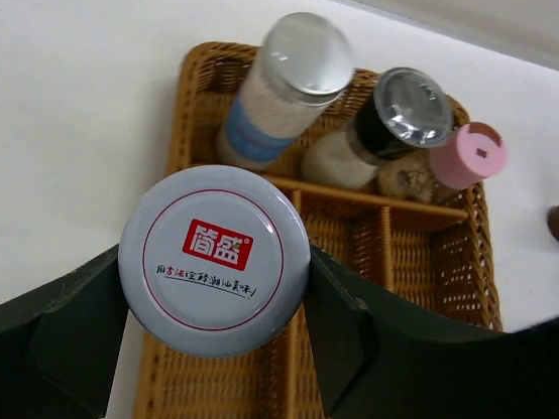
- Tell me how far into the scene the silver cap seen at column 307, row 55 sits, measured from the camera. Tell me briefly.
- Looks like 237 mm.
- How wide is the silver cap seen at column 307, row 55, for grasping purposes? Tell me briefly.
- I'd put it at 56 mm.
